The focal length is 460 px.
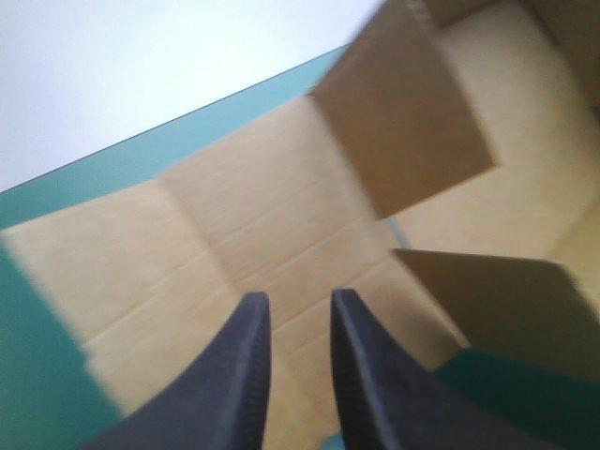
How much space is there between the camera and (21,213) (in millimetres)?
511

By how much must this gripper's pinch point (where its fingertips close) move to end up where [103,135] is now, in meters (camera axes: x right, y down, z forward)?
(-0.237, -0.113, 0.452)

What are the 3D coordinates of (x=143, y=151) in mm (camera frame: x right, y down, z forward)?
(-185, -61, 565)

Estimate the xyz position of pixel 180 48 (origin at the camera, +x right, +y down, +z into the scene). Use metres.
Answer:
(-0.163, -0.217, 0.658)

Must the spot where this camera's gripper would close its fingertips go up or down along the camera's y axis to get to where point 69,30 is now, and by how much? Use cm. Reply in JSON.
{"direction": "up", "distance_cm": 27.2}

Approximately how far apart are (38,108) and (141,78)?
129 millimetres

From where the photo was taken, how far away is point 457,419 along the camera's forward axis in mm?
64

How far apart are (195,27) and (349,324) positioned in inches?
26.33

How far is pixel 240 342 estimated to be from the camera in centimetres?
9.0

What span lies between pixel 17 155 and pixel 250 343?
562mm

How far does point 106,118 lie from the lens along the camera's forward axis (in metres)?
0.585

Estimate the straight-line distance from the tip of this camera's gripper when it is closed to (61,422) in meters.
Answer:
0.389

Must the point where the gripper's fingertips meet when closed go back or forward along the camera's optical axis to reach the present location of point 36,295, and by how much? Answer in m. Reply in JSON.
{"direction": "forward", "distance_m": 0.343}

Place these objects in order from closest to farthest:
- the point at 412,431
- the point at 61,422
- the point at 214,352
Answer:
the point at 412,431, the point at 214,352, the point at 61,422

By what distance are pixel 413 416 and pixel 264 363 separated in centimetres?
4.5

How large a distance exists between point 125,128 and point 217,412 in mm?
563

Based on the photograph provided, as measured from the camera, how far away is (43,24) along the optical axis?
0.656m

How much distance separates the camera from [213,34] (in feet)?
2.225

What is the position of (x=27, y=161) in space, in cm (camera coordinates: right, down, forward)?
(-31.2, -4.7, 54.4)

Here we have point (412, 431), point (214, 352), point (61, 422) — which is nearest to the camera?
point (412, 431)

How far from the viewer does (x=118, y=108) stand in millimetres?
595

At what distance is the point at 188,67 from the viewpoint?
2.105 ft

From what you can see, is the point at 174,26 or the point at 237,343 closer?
the point at 237,343

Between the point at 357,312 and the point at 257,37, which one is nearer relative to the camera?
the point at 357,312

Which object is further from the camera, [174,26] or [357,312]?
[174,26]

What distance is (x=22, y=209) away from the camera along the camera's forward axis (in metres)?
0.513

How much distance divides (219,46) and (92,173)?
0.260m
